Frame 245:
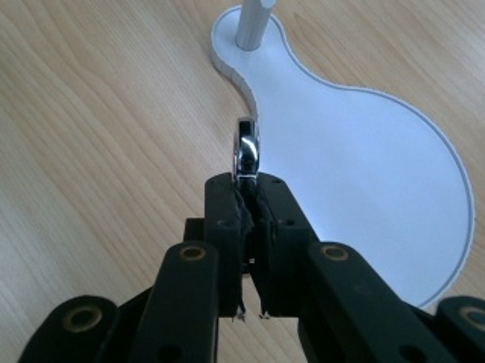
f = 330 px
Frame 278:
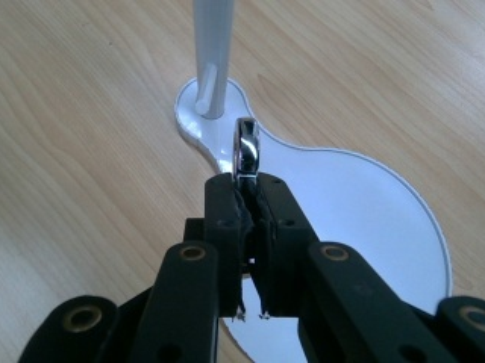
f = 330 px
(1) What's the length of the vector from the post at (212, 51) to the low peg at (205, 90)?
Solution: Around 1.6 inches.
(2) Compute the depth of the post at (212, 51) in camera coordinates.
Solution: Somewhere near 7.1 inches.
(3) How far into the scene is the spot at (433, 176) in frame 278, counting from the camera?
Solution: Estimated at 10.8 inches.
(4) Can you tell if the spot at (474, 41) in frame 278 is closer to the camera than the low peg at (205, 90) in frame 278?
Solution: No
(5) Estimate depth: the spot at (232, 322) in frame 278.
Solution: Approximately 8.7 inches.
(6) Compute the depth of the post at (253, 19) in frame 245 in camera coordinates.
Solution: 8.9 inches.
